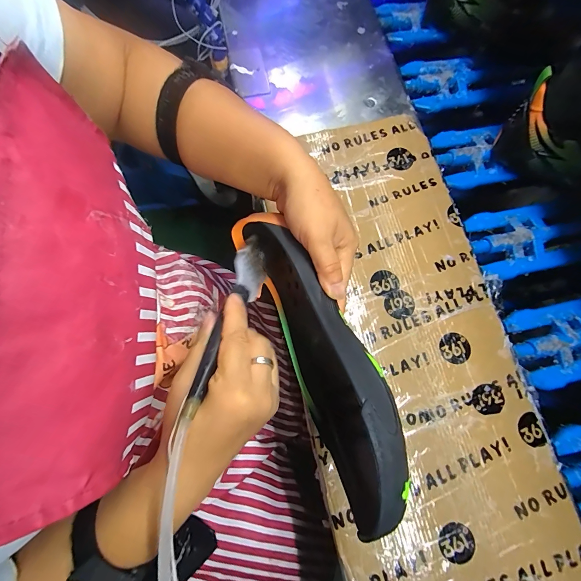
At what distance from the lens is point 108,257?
0.195 m

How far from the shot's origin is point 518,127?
0.410 meters

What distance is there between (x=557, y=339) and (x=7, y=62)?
54.7 centimetres

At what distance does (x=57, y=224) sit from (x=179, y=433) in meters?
0.134

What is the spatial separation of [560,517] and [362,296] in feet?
0.930

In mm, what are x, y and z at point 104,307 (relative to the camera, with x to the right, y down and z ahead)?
(-116, 11, 191)

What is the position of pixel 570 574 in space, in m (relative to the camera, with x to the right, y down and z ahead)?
(0.261, 0.264, 0.285)

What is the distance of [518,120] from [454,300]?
0.268 meters

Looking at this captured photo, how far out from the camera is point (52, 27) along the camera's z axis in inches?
7.60

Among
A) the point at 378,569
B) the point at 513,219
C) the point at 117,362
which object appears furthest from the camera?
the point at 513,219

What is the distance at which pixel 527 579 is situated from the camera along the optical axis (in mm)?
282

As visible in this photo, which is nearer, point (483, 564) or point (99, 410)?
point (99, 410)

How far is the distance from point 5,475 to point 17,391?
0.040 metres

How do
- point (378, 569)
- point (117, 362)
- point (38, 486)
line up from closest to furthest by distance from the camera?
point (38, 486), point (117, 362), point (378, 569)

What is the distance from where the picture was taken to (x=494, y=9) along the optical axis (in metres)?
0.472

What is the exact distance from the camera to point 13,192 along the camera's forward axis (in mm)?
150

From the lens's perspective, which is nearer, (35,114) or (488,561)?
(35,114)

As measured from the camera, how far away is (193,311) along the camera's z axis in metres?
0.322

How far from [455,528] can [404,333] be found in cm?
18.9

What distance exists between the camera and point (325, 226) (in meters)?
0.233

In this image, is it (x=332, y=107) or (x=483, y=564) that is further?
(x=332, y=107)

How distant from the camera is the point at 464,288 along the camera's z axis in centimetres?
35.7

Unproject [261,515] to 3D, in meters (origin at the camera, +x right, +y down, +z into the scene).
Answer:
(-0.039, 0.304, 0.413)
